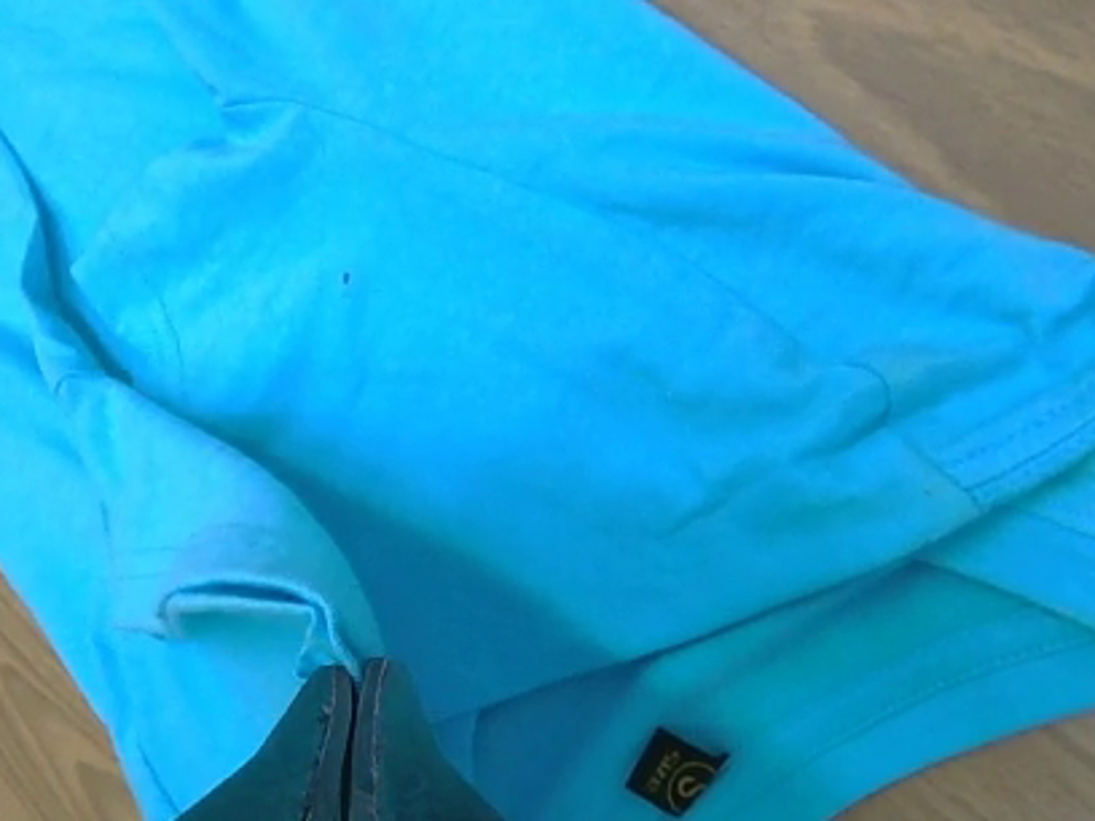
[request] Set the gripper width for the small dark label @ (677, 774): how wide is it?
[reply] 1.6 centimeters
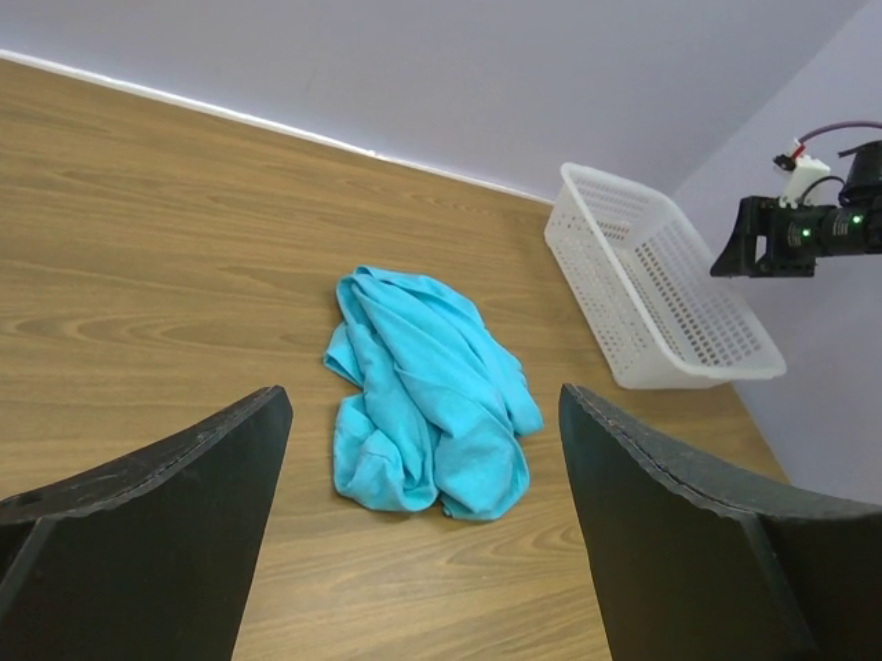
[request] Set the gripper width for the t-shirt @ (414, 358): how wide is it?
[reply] 16.8 centimeters
